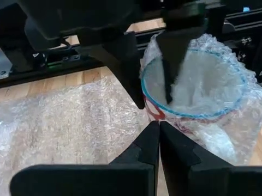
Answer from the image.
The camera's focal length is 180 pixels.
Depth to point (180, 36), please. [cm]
13.2
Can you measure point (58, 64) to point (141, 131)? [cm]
21.9
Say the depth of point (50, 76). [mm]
355
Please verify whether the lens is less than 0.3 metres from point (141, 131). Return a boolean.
true
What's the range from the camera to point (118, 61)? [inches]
6.2
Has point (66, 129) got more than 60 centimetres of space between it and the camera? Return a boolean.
false
